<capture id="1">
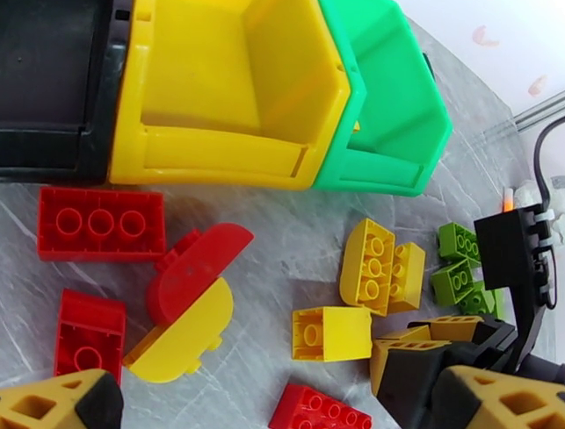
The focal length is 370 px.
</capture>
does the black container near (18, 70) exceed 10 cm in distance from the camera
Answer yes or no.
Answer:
Yes.
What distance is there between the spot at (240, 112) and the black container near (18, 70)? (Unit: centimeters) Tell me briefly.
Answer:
approx 15.5 cm
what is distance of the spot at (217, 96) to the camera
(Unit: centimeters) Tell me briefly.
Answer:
23.9 cm.
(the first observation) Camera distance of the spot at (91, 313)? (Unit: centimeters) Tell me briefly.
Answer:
14.3 cm.
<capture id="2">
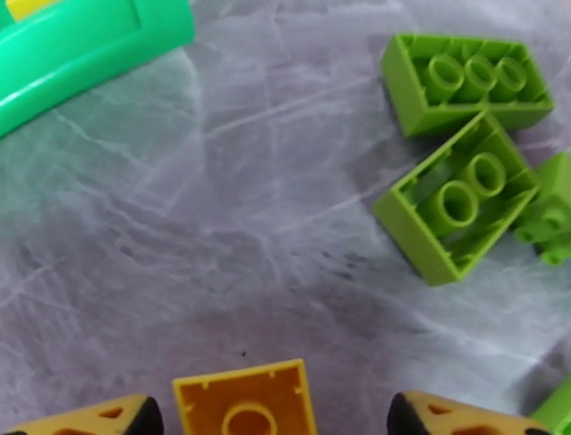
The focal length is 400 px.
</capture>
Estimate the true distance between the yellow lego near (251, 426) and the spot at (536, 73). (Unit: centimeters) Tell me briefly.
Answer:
Around 15.5 cm.
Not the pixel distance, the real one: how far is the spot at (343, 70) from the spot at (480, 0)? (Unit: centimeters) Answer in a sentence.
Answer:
The distance is about 10.1 cm.
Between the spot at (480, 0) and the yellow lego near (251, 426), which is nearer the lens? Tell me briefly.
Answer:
the yellow lego near (251, 426)
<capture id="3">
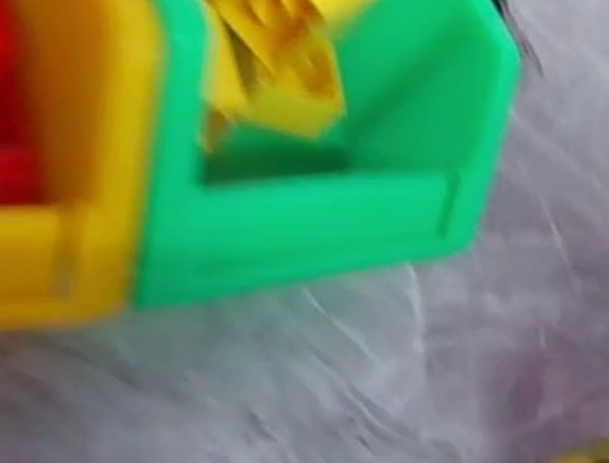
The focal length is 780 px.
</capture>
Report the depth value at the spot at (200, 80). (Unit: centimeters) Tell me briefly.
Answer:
Close to 15.9 cm.
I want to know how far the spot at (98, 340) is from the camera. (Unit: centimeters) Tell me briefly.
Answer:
20.1 cm from the camera.
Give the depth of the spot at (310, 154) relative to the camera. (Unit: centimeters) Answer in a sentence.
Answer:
The depth is 26.6 cm.
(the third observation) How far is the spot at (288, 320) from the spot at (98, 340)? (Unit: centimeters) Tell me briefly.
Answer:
About 6.1 cm.
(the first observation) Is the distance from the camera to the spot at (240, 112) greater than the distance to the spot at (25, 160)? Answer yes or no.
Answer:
Yes.
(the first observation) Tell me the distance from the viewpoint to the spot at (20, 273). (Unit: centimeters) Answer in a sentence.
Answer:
I'd say 14.4 cm.
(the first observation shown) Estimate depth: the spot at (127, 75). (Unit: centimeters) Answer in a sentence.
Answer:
It's about 13.4 cm away.
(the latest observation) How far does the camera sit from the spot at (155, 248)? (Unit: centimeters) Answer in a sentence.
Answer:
It's roughly 17.0 cm from the lens.
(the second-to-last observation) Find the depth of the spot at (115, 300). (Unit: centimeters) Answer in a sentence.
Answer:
I'd estimate 11.0 cm.
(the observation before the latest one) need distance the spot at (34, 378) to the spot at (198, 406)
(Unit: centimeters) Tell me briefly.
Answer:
Best guess: 6.1 cm.
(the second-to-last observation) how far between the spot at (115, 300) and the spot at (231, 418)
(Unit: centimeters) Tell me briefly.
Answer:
Close to 5.1 cm.
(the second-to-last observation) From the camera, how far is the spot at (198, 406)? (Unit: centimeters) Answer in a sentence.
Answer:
Its depth is about 8.7 cm.
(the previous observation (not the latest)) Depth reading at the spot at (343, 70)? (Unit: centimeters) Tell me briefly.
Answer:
Looks like 13.8 cm.
